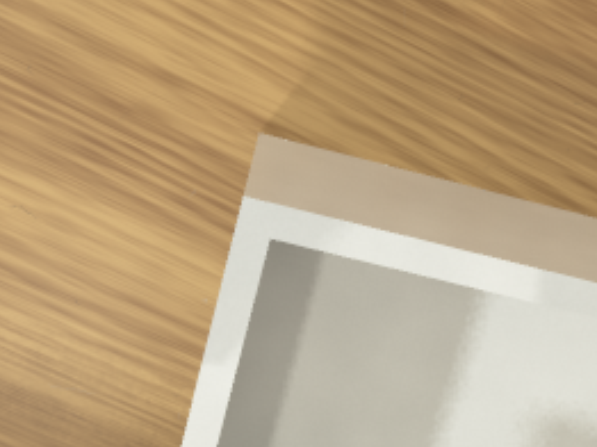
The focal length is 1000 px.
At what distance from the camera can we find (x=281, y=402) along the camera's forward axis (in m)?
0.263

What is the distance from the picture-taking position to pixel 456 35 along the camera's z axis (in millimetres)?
237

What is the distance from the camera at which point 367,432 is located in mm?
265

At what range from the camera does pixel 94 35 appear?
239 mm

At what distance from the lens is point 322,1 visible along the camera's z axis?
0.236 metres

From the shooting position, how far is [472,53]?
0.783ft
